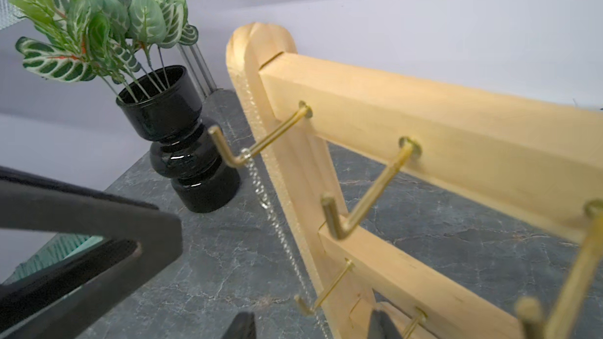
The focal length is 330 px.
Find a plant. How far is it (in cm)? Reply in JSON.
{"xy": [95, 26], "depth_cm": 33.8}
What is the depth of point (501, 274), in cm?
31.3
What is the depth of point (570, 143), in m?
0.061
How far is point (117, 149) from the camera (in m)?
0.655
